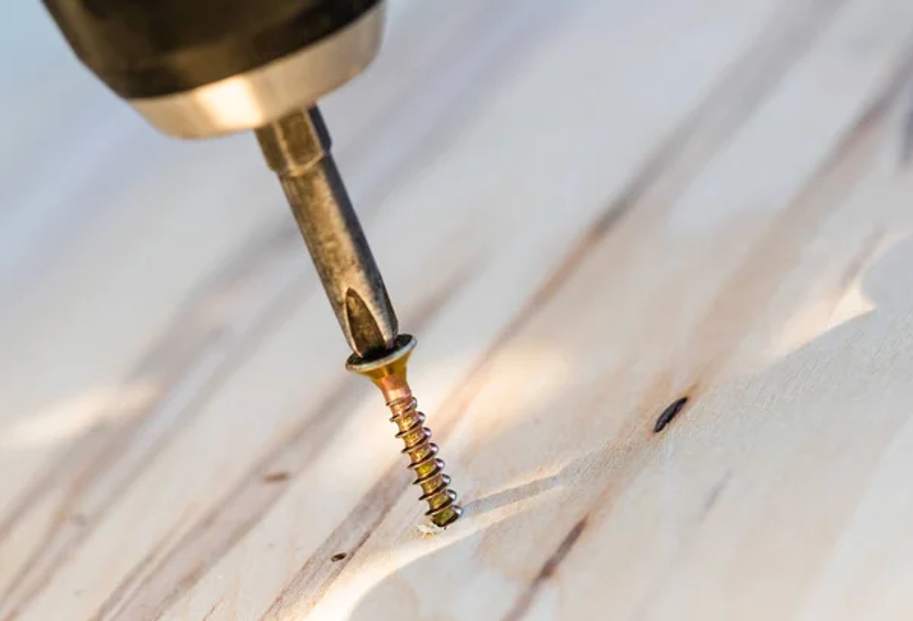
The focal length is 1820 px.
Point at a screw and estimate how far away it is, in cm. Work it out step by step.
Location: (411, 428)
Edge pixels: (384, 356), (449, 524)
Size in the image = sqrt((449 - 384)^2 + (524 - 356)^2) = 180 px
Real size ≈ 1.9 cm
Depth = focal length * real size / size in the image = 1820 * 1.9 / 180 = 19.2 cm
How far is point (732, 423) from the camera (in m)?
0.202
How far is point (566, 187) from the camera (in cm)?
25.1
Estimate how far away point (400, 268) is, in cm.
24.7
